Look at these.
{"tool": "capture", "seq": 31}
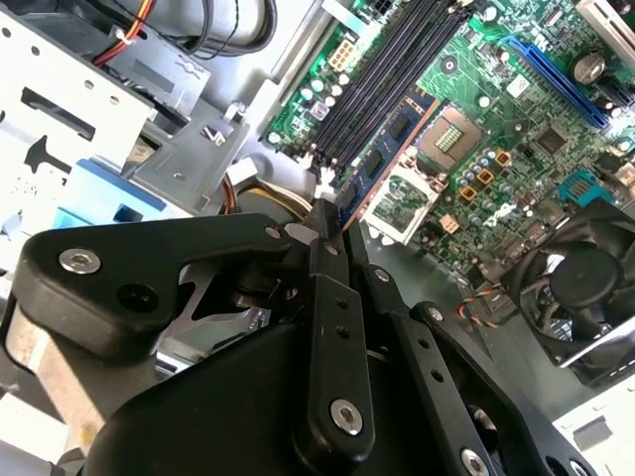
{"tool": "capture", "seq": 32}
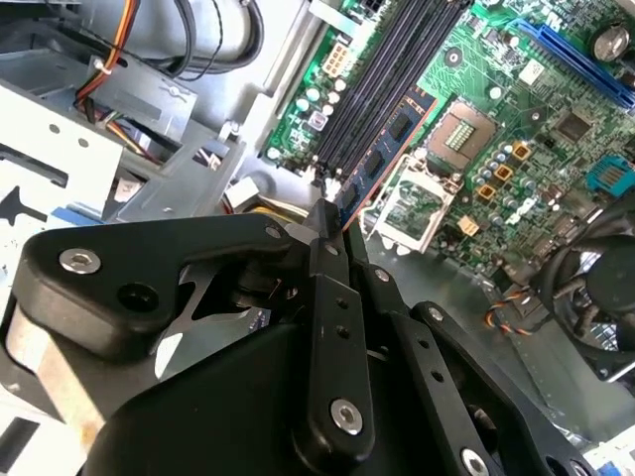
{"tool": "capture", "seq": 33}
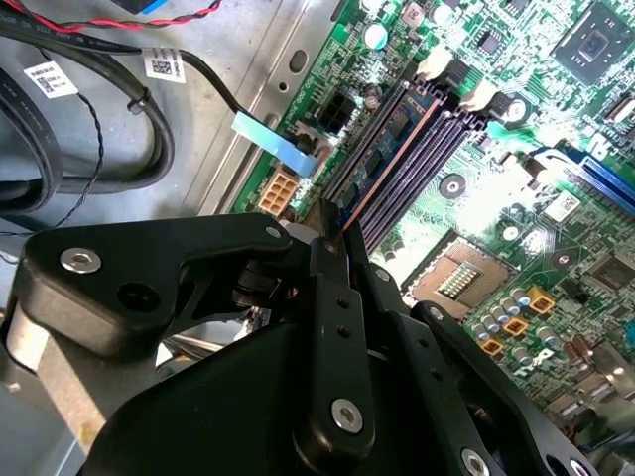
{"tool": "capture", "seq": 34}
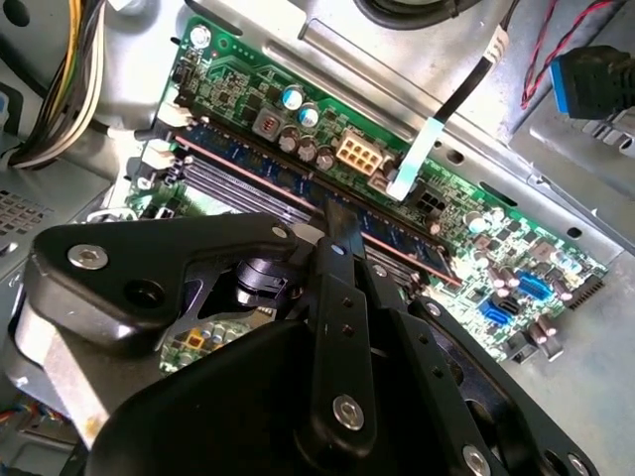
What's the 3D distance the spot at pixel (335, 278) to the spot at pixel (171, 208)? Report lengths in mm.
Approx. 126 millimeters
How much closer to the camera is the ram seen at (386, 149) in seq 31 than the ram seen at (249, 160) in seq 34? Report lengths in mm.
24 millimeters
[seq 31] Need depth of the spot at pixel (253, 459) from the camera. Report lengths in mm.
Approx. 57 millimeters
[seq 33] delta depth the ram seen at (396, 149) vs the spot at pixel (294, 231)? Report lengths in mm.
Approx. 31 millimeters
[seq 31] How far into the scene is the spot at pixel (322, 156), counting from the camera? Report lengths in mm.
Approx. 303 millimeters
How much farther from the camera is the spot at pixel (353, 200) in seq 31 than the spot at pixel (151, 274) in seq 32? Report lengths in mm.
66 millimeters
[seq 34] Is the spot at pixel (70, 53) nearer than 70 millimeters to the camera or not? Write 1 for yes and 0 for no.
0
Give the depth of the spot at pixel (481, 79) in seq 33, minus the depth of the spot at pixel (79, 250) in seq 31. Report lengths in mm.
82 millimeters
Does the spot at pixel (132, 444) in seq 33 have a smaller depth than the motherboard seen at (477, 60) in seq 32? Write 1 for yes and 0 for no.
1
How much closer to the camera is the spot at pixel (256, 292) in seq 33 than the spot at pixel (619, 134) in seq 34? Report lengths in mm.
20 millimeters
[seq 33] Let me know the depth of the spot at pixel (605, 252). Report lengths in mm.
Approx. 197 millimeters
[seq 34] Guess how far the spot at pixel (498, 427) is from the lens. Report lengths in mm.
Approx. 90 millimeters
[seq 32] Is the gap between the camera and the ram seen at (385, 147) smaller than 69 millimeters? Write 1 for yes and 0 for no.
0
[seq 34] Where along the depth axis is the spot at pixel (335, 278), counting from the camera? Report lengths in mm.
Approx. 102 millimeters
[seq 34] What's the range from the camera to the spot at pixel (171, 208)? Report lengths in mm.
Approx. 197 millimeters
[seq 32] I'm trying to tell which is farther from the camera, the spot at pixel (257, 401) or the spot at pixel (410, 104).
The spot at pixel (410, 104)
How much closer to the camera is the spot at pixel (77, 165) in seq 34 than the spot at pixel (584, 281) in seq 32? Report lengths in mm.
62 millimeters
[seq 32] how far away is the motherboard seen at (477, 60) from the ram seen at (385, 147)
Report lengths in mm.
Approx. 174 millimeters
